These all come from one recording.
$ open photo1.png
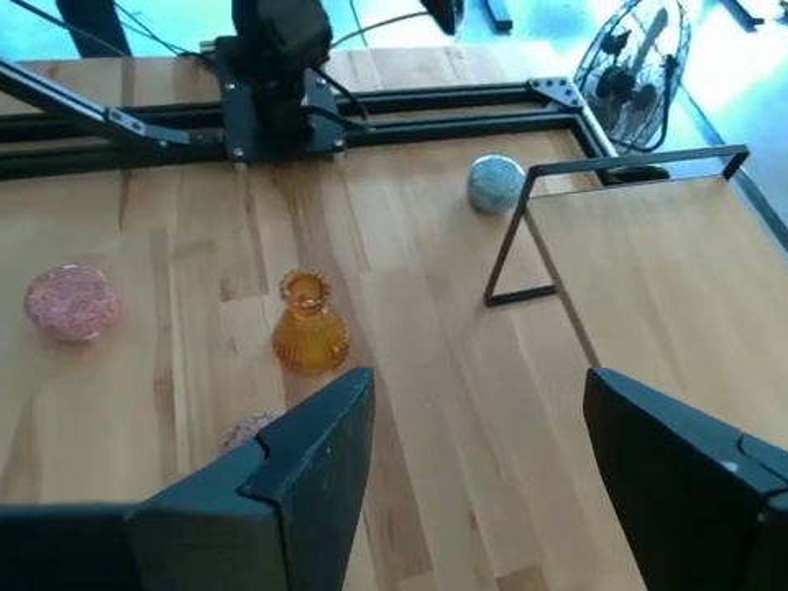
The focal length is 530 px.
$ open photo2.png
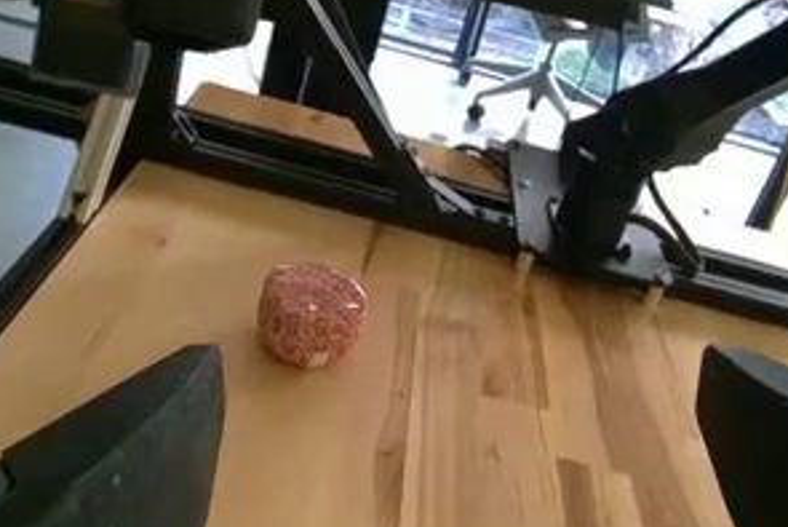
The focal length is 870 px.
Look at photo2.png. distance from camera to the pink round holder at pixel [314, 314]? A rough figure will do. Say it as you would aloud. forty-nine centimetres
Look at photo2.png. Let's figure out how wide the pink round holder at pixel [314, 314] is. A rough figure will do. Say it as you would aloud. six centimetres
